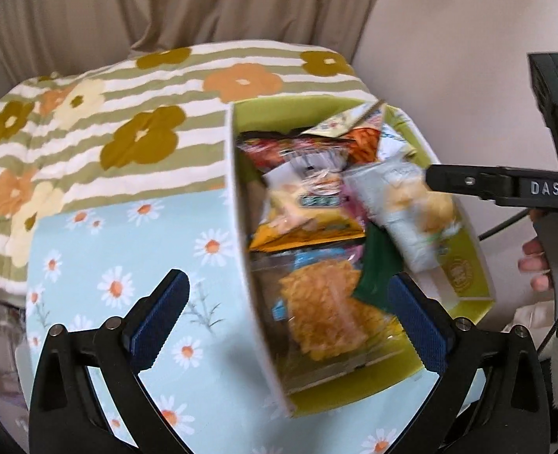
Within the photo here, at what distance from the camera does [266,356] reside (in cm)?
15.6

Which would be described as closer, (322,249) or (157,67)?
(322,249)

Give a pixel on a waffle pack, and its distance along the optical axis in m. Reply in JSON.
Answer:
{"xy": [324, 309], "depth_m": 0.194}

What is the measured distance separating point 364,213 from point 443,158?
2.711ft

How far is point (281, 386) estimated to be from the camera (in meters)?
0.147

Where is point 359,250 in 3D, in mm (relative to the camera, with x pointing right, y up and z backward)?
(84, -26, -241)

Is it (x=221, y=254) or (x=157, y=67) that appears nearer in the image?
(x=221, y=254)

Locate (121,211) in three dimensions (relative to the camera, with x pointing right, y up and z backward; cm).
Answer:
(-26.7, 2.0, -34.4)

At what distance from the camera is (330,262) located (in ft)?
0.747

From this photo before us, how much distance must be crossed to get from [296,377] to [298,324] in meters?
0.047

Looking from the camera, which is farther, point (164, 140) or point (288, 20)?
point (288, 20)

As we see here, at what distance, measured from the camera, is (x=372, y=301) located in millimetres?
196

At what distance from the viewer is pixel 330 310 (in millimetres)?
193

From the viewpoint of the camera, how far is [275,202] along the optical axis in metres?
0.226

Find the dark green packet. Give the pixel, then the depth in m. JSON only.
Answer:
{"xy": [379, 266], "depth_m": 0.212}

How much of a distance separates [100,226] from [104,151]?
0.454 meters

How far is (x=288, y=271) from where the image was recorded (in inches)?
9.07

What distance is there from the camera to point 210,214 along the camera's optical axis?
1.170ft

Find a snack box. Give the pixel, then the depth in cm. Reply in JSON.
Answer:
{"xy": [467, 274], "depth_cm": 23.0}

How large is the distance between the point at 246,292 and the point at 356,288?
0.094 meters

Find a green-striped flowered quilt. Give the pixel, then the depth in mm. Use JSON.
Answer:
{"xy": [94, 133], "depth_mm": 637}
